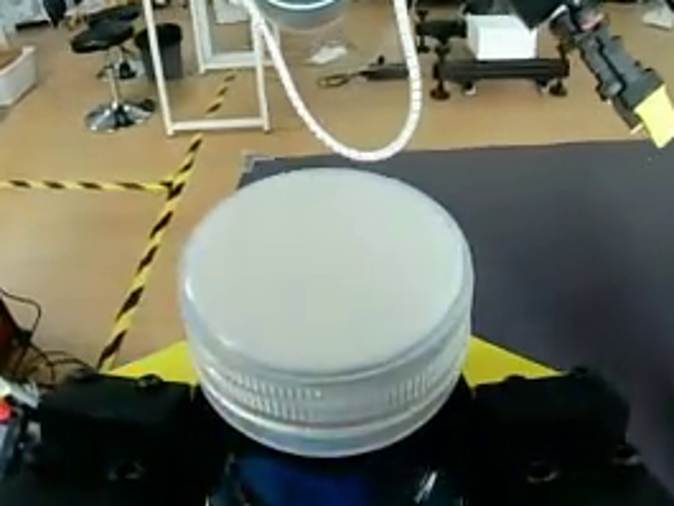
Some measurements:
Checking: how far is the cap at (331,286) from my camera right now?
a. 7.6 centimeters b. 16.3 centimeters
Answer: a. 7.6 centimeters
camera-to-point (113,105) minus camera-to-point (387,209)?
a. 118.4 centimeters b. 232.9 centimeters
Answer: b. 232.9 centimeters
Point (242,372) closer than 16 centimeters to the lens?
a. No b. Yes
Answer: b. Yes
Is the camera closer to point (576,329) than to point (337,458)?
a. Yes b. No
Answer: b. No
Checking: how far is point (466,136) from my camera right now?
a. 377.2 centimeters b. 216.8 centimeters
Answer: b. 216.8 centimeters
